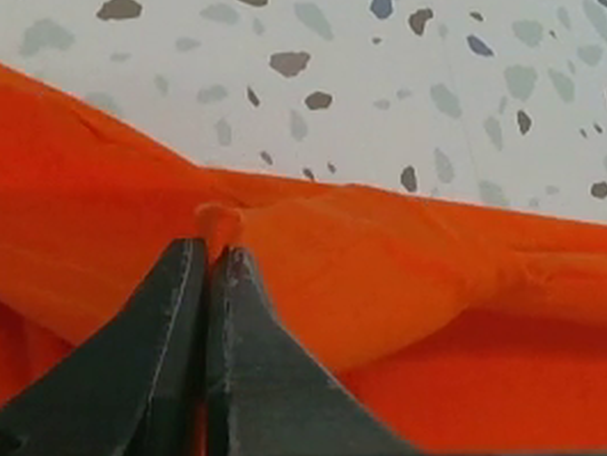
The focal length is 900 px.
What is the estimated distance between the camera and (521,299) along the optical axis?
1.196 feet

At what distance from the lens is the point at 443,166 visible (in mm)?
404

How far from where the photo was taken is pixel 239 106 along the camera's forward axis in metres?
0.361

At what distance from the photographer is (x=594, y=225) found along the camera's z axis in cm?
42.8

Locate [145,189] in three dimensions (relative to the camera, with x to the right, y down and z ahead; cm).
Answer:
(-5.5, -1.4, 30.6)

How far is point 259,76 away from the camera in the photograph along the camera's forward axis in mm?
370

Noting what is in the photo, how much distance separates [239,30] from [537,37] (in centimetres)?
17.5

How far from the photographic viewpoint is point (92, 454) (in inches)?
2.77

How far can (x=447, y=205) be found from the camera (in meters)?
0.391

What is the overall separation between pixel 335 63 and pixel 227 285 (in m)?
0.283

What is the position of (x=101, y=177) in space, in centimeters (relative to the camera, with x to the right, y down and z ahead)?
(-6.8, -1.7, 30.0)

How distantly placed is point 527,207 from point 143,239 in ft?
0.658

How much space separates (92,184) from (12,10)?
8.2 cm

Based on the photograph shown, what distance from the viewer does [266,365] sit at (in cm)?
9.6

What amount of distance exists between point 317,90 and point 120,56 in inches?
3.47

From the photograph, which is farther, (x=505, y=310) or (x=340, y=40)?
(x=340, y=40)

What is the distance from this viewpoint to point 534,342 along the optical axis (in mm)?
395

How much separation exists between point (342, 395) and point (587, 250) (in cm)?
34.9

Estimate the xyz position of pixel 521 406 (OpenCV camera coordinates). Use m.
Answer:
(0.089, 0.072, 0.384)
